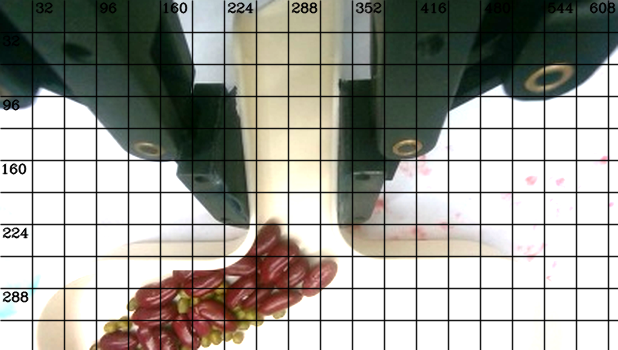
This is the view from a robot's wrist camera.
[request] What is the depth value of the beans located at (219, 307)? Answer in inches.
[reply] 4.2
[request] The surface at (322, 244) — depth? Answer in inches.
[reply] 4.2
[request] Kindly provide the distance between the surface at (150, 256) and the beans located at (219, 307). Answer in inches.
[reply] 1.1
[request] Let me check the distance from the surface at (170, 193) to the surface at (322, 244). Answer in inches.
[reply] 2.1
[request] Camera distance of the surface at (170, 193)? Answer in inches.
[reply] 4.5
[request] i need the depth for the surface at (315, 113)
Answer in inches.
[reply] 3.8
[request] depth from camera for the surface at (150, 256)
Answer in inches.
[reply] 3.7
